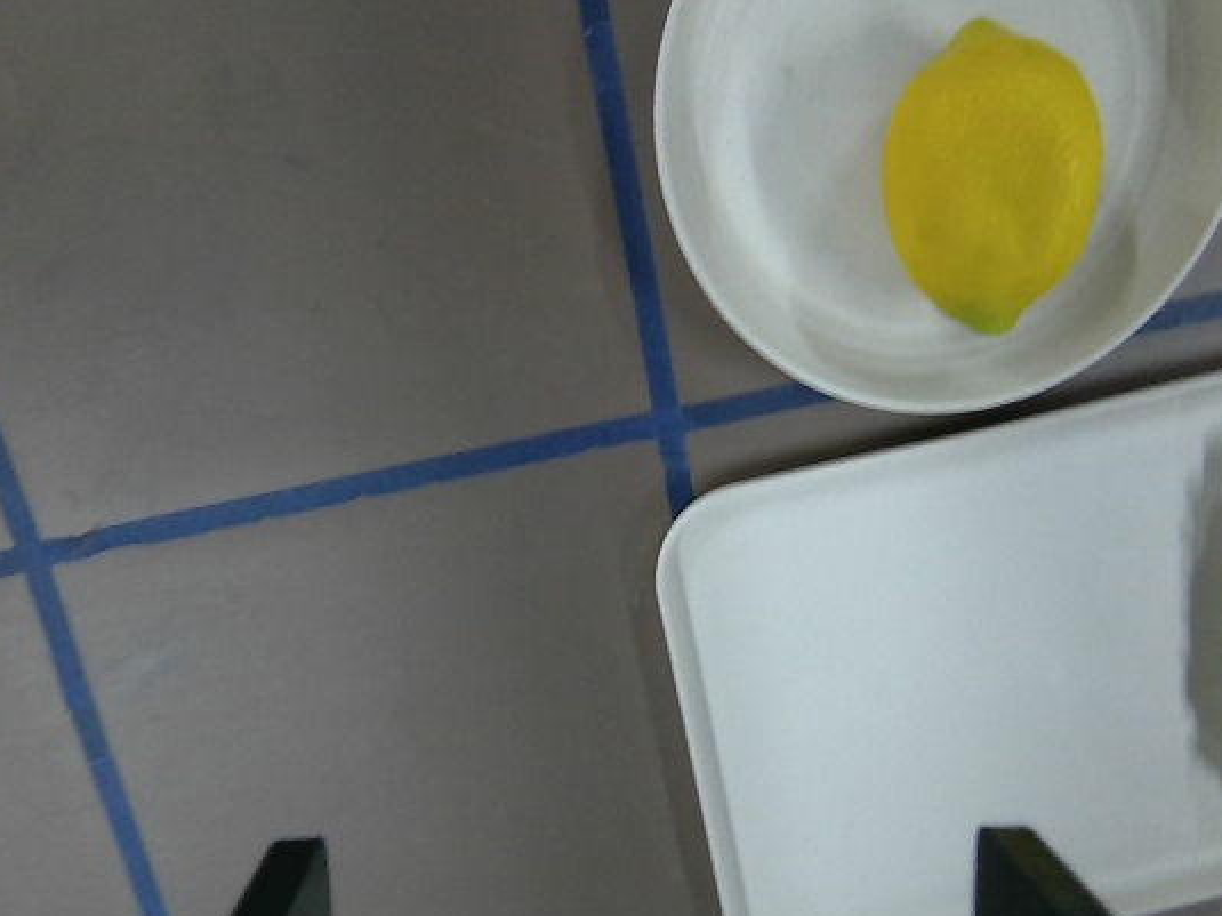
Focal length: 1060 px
**Question:** width of the lemon, in millimeters? A rough figure will do. Leave out the unit.
**Answer:** 76

**Question:** Find the distance between the bowl located at (802, 26) and the lemon located at (997, 151). (in millimeters) A rough figure will do. Leave out the unit.
**Answer:** 70

